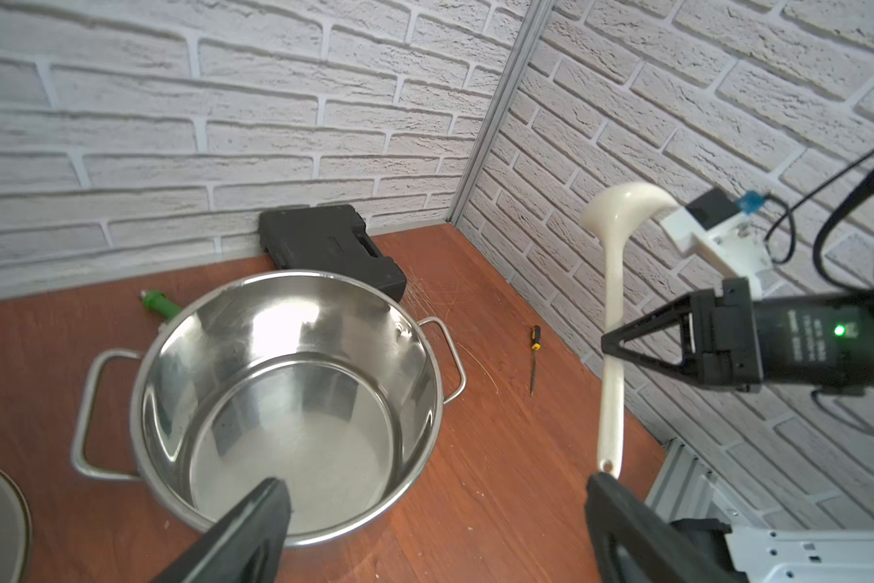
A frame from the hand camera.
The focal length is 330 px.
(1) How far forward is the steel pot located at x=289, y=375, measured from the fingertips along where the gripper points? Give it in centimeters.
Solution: 29.2 cm
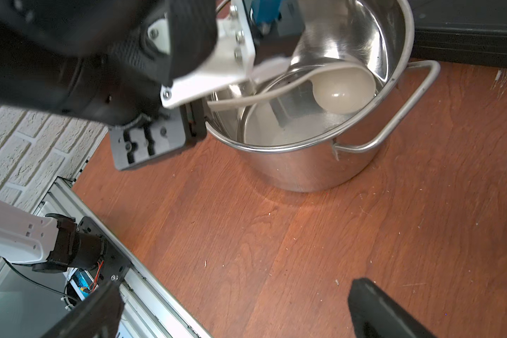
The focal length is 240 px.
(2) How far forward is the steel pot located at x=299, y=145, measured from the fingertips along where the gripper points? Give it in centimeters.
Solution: 15.5 cm
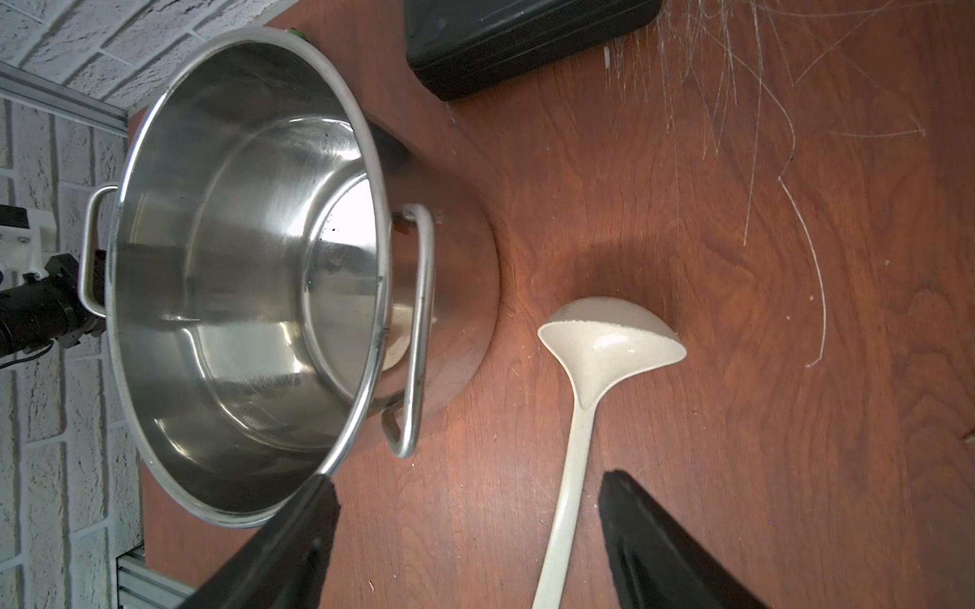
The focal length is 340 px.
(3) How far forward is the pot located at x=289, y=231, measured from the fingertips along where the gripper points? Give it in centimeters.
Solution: 28.3 cm
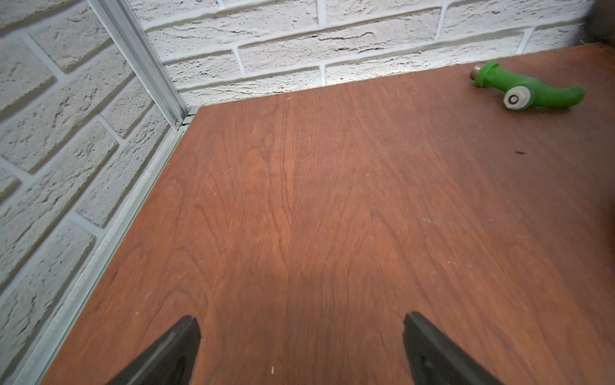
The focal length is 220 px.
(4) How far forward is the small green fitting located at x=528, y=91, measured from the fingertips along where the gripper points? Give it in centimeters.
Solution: 19.3 cm
